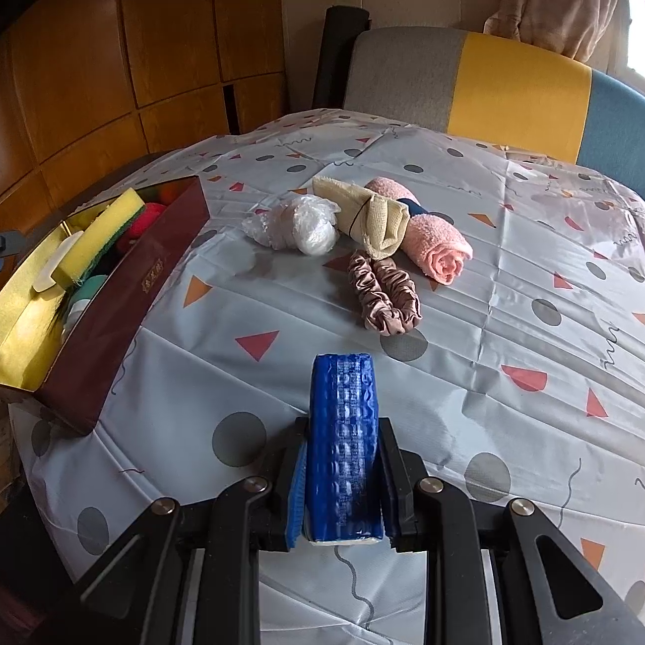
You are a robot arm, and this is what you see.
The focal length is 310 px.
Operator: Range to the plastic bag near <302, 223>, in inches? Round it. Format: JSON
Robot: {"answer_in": 8}
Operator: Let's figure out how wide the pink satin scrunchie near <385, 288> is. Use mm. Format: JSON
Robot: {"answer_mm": 40}
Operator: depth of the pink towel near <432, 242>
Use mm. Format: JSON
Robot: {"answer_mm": 203}
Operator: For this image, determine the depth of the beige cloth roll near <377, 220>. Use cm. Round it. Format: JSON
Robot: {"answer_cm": 20}
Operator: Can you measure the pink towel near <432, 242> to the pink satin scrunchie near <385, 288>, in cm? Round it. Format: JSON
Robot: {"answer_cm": 5}
